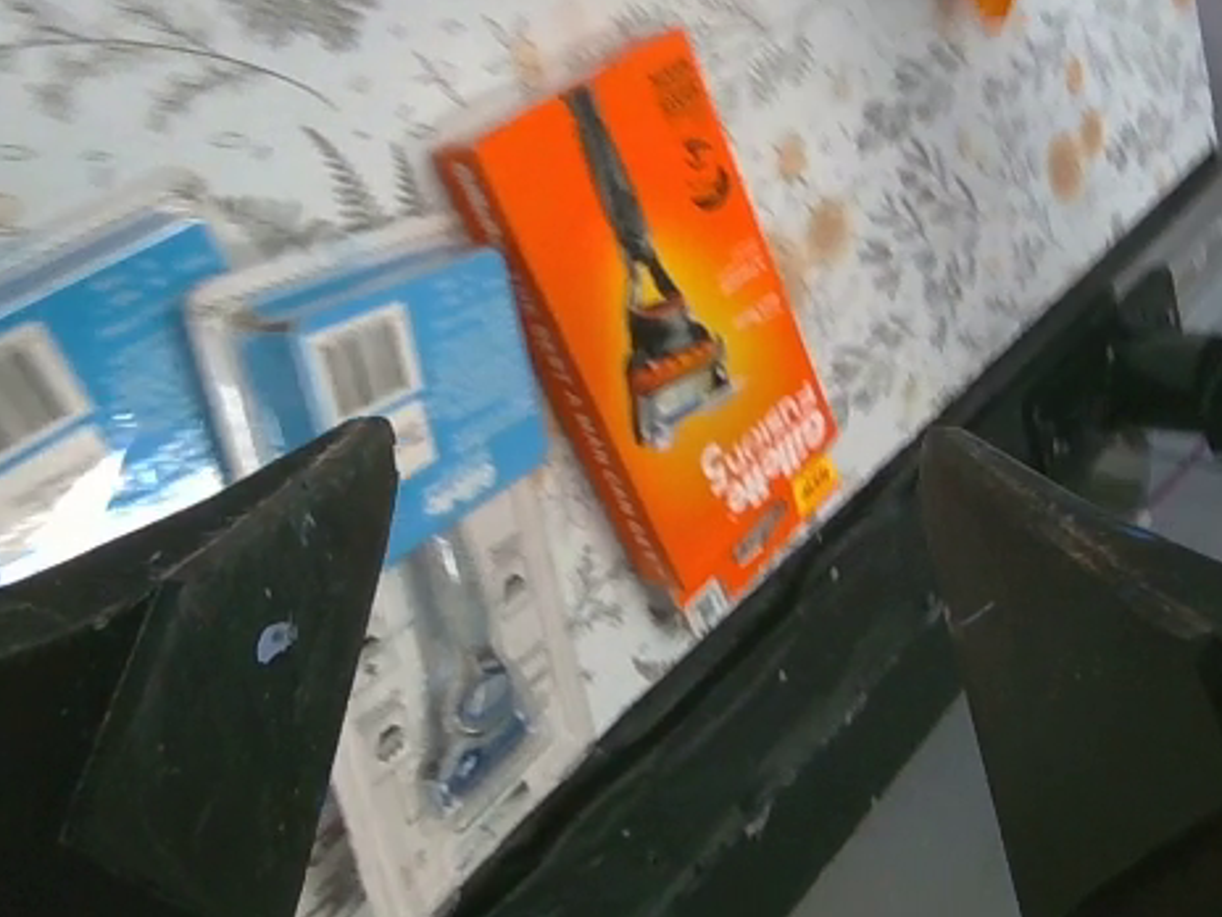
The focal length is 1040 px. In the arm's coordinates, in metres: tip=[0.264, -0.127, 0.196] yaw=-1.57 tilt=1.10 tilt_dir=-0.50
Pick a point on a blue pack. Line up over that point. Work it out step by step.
Blue pack: pixel (27, 409)
Where the gripper would land: (270, 401)
Gap right in the image ≈ -0.049 m
Gap up in the image ≈ -0.001 m
Image right, in the arm's axes = (cos(yaw), sin(yaw)) = (cos(-1.57), sin(-1.57)) = (0.001, -1.000)
Image up, in the arm's axes = (-sin(yaw), cos(yaw)) = (1.000, 0.001)
Move = gap right * image right + gap up * image up = -0.049 * (0.001, -1.000) + (-0.001) * (1.000, 0.001) = (-0.001, 0.049) m
New position = tip + move = (0.264, -0.127) + (-0.001, 0.049) = (0.263, -0.078) m
Length of the move = sqrt((-0.001)^2 + 0.049^2) = 0.049 m
Lined up already (within 0.02 m)? 0.049 >= 0.02, so no
